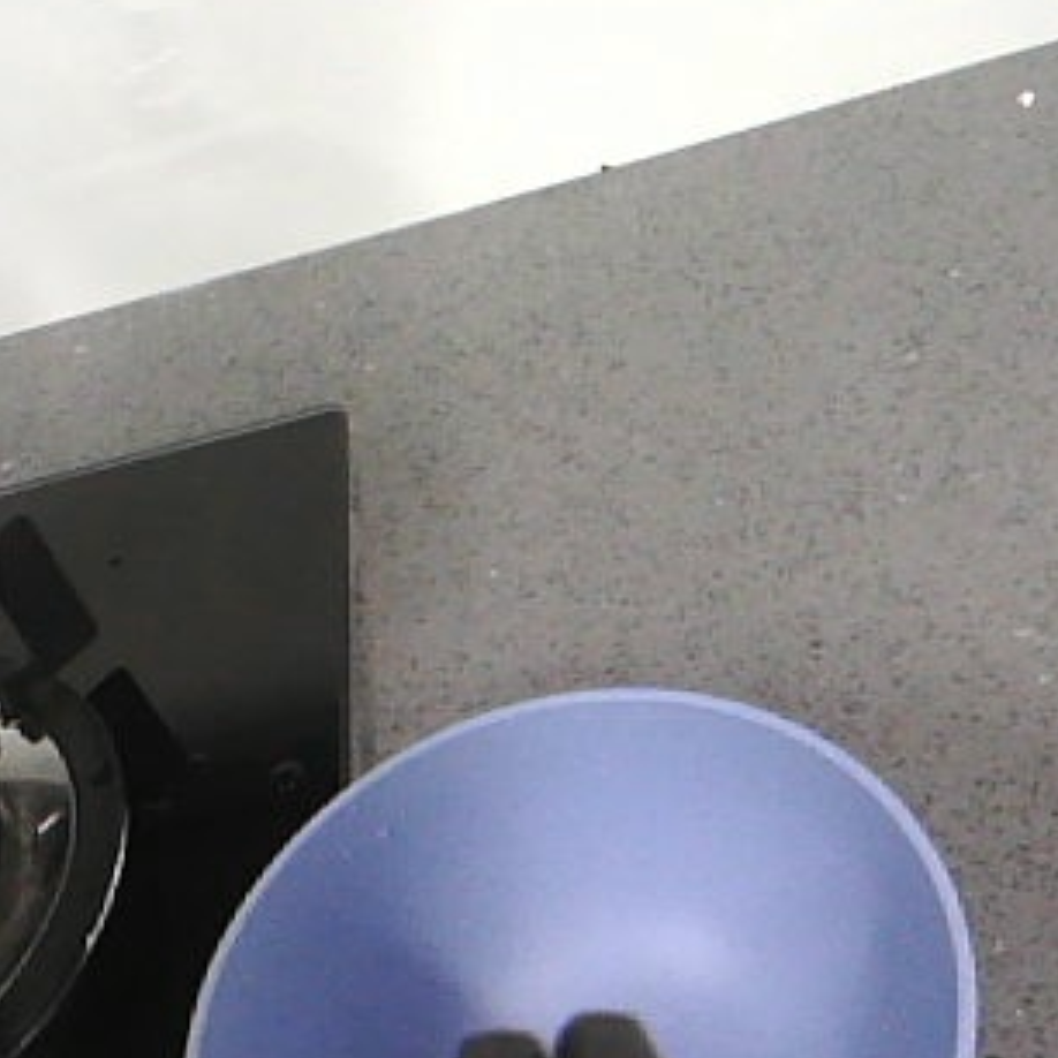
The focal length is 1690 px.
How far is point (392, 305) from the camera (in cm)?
59.7
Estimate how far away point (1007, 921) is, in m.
0.384
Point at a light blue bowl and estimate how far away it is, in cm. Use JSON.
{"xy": [679, 862], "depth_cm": 38.2}
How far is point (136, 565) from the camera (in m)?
0.537
